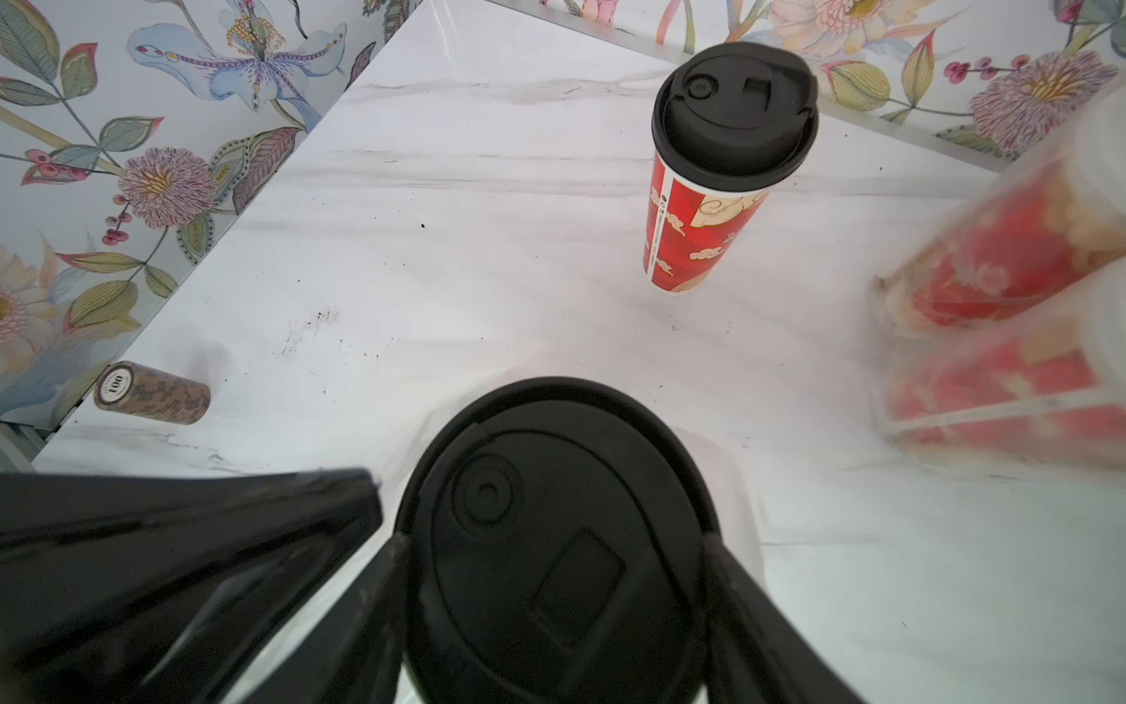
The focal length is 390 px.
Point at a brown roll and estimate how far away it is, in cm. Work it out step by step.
Position in the image: (153, 394)
Edge pixels: (147, 418), (157, 369)
Apparent size = sqrt((157 - 147)^2 + (418 - 369)^2) = 50 px
Actual size ≈ 4.1 cm
Distance from the camera = focal length * actual size / apparent size = 390 * 4.1 / 50 = 32.0 cm
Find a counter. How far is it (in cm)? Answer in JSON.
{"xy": [427, 245], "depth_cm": 41.7}
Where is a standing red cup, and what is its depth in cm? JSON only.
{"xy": [695, 239], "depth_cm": 27.2}
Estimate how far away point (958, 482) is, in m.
0.30
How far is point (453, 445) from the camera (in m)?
0.09
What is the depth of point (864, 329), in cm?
34.4
